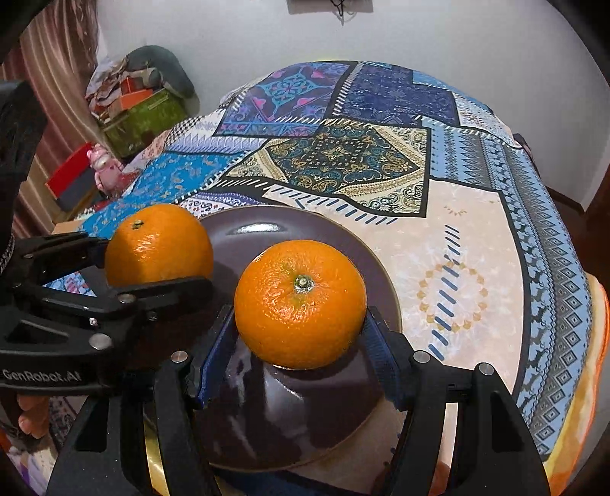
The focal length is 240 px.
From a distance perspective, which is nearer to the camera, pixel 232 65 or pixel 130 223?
pixel 130 223

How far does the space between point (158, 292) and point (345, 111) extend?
1.184 feet

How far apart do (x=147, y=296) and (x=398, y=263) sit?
16.2cm

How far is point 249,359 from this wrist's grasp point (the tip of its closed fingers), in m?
0.043

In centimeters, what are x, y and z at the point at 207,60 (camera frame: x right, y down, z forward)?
(-55.4, -117.3, 98.9)

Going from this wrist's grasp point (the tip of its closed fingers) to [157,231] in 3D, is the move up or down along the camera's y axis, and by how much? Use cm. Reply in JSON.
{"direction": "up", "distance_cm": 4.7}

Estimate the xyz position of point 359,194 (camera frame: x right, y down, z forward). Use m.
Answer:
(0.062, -0.059, 0.227)

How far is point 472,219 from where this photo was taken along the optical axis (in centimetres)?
17.3

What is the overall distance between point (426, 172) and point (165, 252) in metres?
0.267

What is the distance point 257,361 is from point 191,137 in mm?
428

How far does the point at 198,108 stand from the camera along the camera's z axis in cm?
129.3

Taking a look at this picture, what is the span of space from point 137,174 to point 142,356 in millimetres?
810

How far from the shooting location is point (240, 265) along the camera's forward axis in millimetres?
175

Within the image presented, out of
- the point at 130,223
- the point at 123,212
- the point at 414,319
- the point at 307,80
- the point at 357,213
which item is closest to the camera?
the point at 130,223

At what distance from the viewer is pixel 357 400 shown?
10.8cm

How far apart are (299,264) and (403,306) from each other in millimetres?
89

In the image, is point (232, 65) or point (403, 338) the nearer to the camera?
point (403, 338)

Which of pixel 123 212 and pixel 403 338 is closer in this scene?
pixel 403 338

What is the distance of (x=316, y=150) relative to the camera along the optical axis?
0.956ft

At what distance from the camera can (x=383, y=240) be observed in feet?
0.607

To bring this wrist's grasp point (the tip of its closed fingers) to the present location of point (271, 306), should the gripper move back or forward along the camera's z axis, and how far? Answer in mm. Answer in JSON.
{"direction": "back", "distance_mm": 37}

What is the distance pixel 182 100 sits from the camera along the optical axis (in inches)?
47.78

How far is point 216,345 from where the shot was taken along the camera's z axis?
0.083 metres

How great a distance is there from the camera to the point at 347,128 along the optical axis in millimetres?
303

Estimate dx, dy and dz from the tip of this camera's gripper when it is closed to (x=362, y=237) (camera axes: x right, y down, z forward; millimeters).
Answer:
(53, -50, 63)

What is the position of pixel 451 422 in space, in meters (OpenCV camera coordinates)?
(0.092, 0.101, 0.090)

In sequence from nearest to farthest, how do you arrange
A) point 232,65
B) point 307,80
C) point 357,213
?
point 357,213, point 307,80, point 232,65
